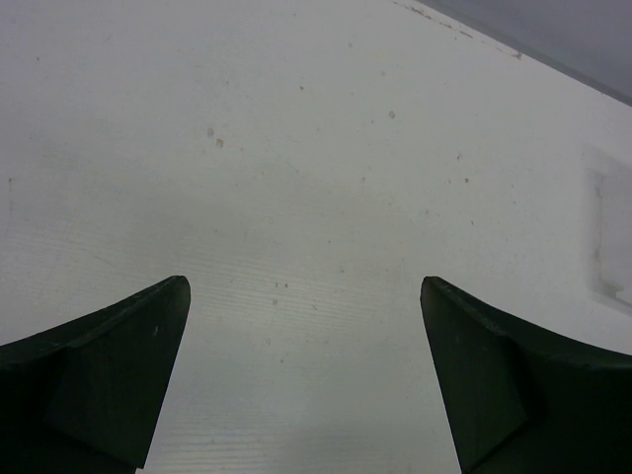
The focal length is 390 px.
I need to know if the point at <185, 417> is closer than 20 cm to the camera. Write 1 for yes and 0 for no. 0
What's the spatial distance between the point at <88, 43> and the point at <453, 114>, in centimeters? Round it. That's roughly 35 cm.
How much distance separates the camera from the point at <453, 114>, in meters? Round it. Roughly 0.43 m.
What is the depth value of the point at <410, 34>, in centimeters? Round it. It's roughly 43 cm from the lens.
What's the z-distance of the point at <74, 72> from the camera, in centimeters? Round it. The depth is 28 cm.
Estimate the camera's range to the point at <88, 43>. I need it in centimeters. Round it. Maybe 29 cm.
